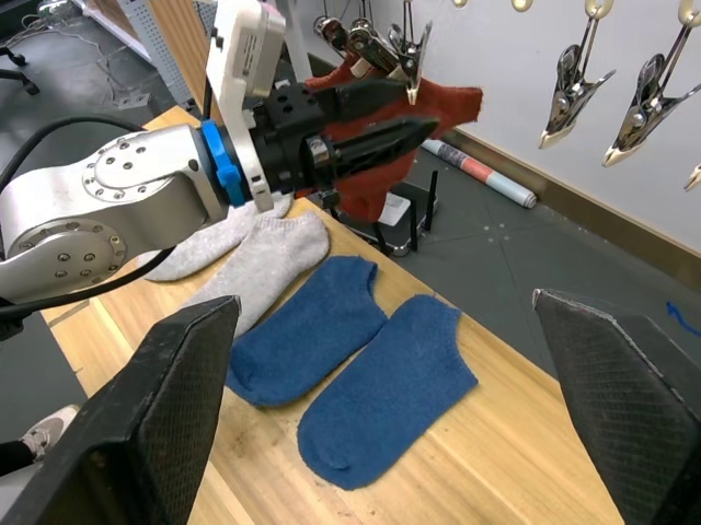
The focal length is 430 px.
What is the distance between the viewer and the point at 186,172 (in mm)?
227

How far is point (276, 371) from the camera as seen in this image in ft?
1.190

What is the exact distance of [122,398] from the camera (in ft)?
0.206

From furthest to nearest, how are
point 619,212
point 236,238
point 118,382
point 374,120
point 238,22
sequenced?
point 619,212, point 236,238, point 374,120, point 238,22, point 118,382

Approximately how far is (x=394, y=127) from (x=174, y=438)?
0.219 meters

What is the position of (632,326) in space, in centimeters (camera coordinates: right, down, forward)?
(4.9, 1.1, 7.4)

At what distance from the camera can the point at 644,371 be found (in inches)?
2.59

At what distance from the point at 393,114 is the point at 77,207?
0.205 metres

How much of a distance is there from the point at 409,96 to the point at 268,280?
217mm

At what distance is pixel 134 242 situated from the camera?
0.785 ft

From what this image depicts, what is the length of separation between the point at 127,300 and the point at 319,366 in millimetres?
218

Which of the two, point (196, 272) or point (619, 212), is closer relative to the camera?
point (196, 272)

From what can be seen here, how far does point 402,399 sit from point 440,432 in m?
0.037

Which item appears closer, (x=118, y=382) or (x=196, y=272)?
(x=118, y=382)

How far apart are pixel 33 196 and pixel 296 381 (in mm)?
224

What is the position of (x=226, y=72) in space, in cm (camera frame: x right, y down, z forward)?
(-6.1, -9.1, 20.7)

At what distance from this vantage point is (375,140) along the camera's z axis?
25.1 centimetres

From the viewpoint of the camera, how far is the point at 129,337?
1.339 feet

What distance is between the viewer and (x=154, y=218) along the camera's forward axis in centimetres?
23.3

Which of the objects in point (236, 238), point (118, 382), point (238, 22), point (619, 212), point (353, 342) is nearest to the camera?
point (118, 382)

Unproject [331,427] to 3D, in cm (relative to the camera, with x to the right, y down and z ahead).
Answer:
(-1.6, 12.8, 33.0)

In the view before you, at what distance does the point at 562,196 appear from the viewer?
112.8 centimetres

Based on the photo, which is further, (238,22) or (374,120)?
(374,120)
